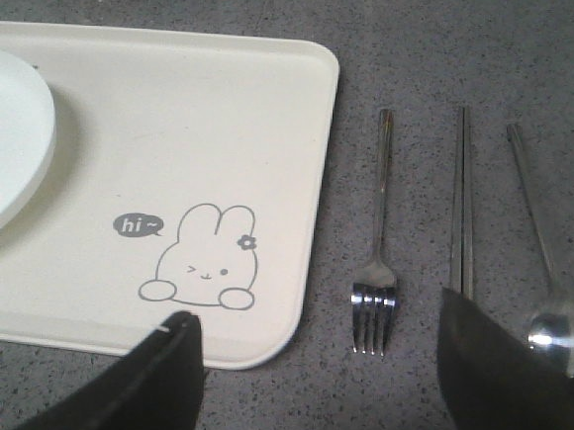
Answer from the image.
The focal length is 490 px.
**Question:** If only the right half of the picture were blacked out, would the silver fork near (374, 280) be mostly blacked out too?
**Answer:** yes

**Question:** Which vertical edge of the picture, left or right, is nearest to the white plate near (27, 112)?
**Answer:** left

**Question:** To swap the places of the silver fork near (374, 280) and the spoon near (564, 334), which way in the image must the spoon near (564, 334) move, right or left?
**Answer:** left

